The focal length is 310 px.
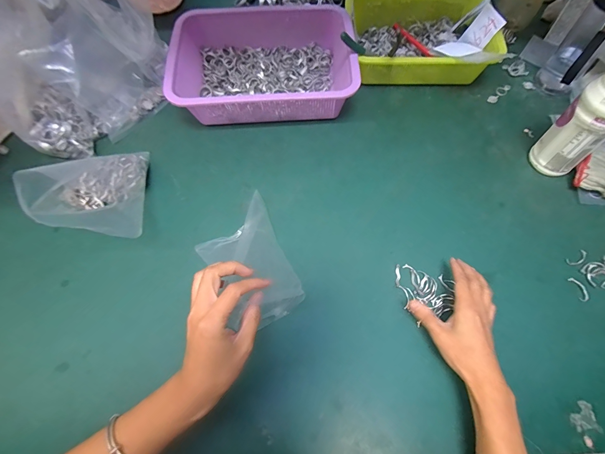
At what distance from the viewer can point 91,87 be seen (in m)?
0.521

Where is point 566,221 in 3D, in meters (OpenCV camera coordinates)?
(0.402, -0.009, 0.438)

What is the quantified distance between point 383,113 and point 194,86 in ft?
1.083

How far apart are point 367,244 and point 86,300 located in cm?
39.8

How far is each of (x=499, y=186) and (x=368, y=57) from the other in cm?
29.6

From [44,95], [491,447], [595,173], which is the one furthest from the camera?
[44,95]

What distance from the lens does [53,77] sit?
486mm

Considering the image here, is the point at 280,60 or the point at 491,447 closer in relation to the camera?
the point at 491,447

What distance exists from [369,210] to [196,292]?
0.283 metres

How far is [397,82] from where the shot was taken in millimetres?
558

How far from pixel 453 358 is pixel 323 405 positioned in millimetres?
162

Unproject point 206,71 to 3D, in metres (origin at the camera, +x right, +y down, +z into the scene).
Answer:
(-0.171, -0.280, 0.577)

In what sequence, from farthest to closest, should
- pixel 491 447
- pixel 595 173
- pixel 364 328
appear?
1. pixel 595 173
2. pixel 364 328
3. pixel 491 447

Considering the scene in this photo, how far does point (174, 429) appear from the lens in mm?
282

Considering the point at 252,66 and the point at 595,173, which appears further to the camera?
the point at 252,66

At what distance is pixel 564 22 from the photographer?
1.849ft

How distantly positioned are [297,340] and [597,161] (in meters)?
0.529

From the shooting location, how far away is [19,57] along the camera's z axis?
45.7 centimetres

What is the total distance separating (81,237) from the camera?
0.475 meters

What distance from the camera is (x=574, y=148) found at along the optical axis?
41.7 cm

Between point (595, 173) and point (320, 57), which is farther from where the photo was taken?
point (320, 57)

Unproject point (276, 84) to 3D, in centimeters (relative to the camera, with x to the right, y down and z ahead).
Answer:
(-4.4, -25.5, 56.2)

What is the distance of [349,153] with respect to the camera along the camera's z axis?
518 mm
